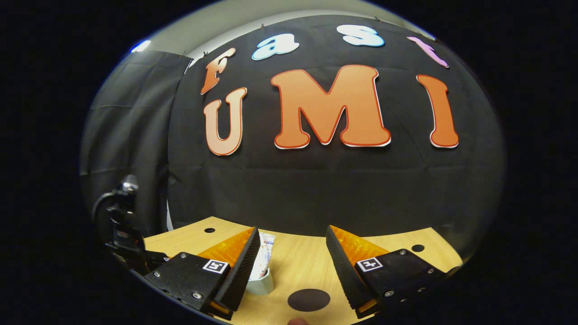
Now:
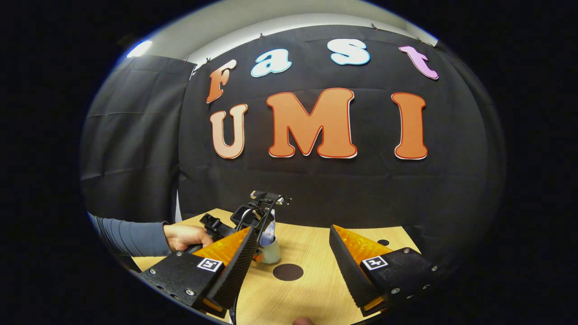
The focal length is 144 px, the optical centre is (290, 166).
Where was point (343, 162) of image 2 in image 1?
[373, 153]
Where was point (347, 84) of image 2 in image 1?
[367, 62]
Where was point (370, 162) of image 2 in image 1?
[405, 151]
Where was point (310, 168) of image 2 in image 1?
[330, 162]
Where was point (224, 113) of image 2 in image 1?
[219, 101]
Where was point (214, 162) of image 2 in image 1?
[207, 162]
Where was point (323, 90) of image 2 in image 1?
[342, 67]
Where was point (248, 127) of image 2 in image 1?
[247, 114]
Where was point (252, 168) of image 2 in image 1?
[252, 165]
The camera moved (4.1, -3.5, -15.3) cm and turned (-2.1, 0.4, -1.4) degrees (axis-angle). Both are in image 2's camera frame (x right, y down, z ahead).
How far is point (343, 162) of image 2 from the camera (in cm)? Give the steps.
Match in image 1: (373, 153)
Lens distortion: too large to triangulate
Estimated depth ~ 51.0 cm
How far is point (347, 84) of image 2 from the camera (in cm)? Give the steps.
Match in image 1: (367, 62)
Lens distortion: too large to triangulate
Estimated depth ~ 44.2 cm
